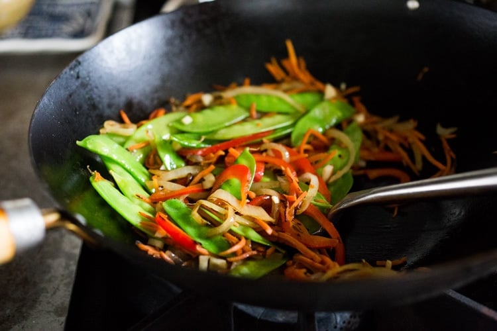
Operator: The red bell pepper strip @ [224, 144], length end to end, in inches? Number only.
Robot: 2.7
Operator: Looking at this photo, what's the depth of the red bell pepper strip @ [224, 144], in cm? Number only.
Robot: 54.0
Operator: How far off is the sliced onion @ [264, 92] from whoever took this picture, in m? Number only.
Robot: 0.577
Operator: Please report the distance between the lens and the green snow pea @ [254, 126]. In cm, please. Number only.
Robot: 55.4
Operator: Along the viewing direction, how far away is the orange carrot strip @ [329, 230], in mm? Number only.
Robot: 486
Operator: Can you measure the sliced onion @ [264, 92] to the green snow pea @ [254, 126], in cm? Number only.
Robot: 3.6
